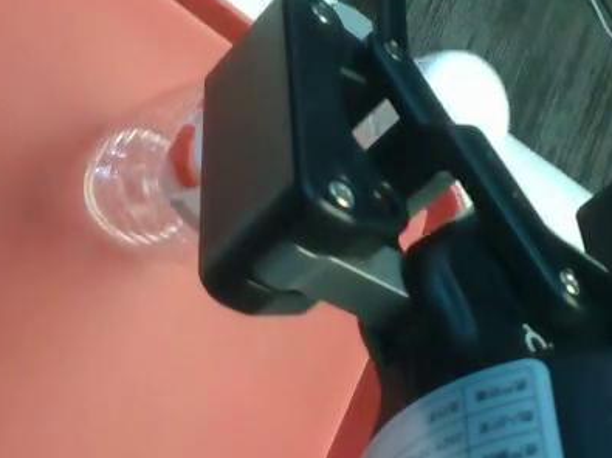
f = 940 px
Estimate, in the real 3D scene, the distance from point (302, 390) to point (476, 84). Measure in cm.
Answer:
25.9
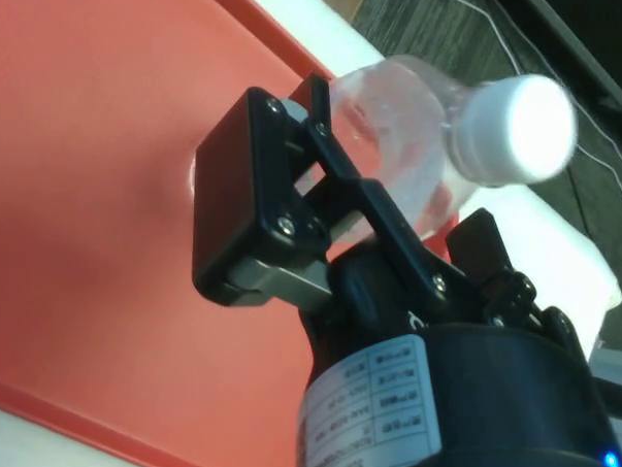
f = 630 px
Estimate, in the real 3D scene, the distance from point (110, 368) to point (63, 461). Measure in cm.
Answer:
5.2
